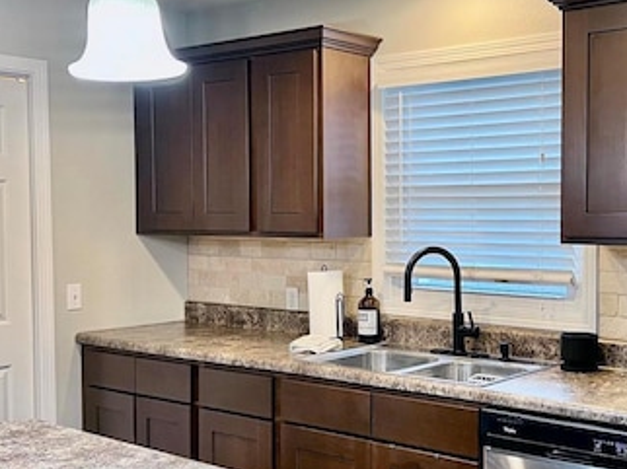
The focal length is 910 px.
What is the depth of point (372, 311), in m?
3.885
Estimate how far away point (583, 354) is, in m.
3.201
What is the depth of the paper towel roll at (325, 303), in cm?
393.0
